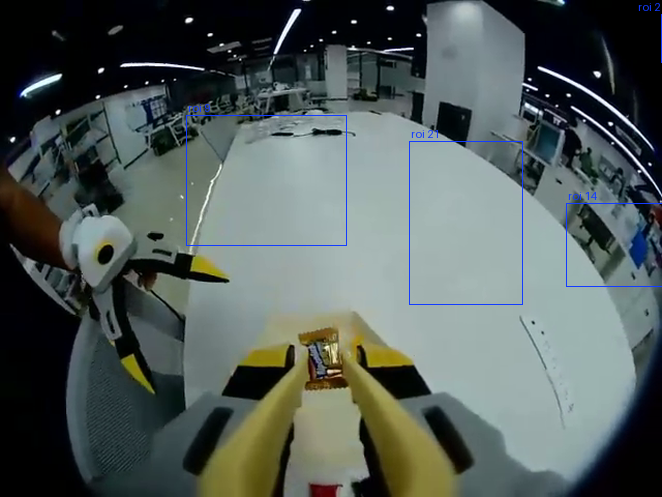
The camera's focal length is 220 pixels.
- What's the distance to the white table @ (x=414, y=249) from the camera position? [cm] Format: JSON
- {"answer_cm": 40.7}
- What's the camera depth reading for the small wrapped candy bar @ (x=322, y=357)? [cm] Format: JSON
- {"answer_cm": 11.8}
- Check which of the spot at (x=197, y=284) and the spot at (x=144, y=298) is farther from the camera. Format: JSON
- {"answer": "spot at (x=197, y=284)"}
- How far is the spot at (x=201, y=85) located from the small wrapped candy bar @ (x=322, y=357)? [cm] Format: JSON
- {"answer_cm": 695.8}
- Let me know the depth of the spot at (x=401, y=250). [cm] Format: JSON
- {"answer_cm": 40.4}
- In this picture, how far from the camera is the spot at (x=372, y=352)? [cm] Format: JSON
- {"answer_cm": 9.5}
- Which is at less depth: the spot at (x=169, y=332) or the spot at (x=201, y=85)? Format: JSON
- {"answer": "spot at (x=169, y=332)"}
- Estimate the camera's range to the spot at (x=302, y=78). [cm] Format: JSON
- {"answer_cm": 444.1}
